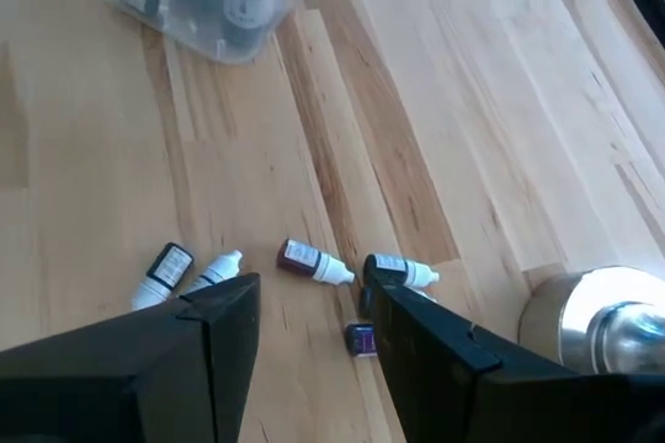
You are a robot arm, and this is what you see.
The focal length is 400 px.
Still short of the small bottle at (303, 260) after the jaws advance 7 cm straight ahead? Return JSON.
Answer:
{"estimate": true}
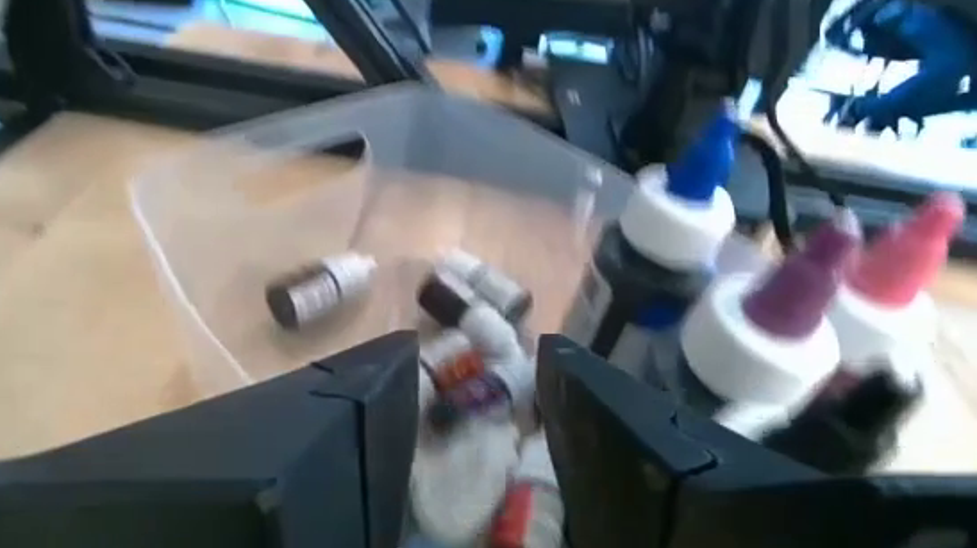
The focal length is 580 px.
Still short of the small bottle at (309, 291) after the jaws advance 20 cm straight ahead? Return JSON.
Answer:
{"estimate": false}
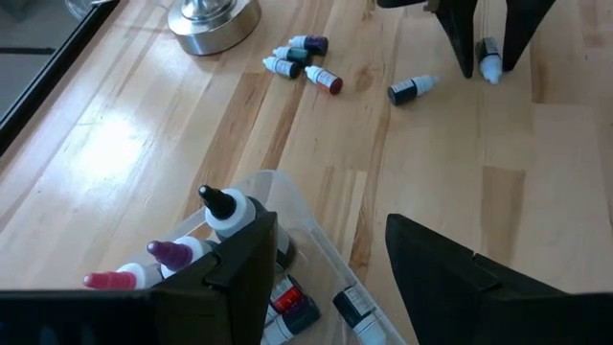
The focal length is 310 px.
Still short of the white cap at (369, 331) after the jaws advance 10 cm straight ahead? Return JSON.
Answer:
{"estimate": false}
